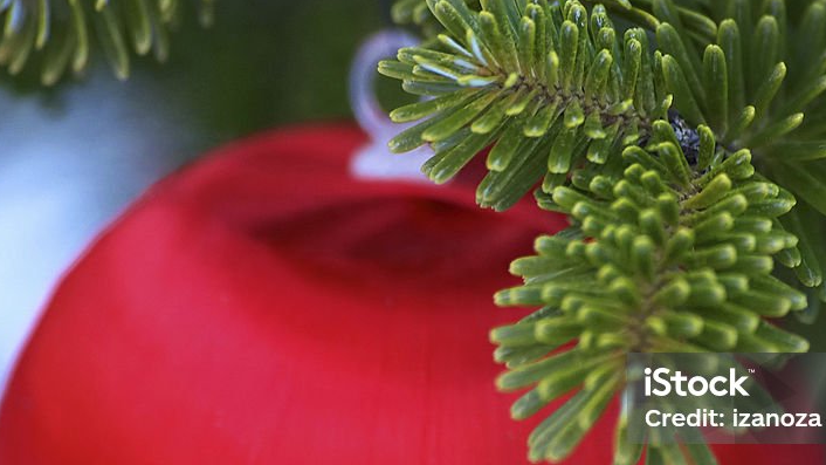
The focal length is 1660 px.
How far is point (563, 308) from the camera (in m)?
0.122
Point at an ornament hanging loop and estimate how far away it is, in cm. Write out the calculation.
Pixel: (377, 115)
Edges: (371, 34), (387, 178)
Size in the image = sqrt((387 - 371)^2 + (178 - 34)^2) = 145 px
Physical size: about 1.5 cm
Distance = focal length * physical size / size in the image = 1660 * 1.5 / 145 = 17.2 cm
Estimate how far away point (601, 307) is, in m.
0.122
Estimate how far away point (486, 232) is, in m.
0.161
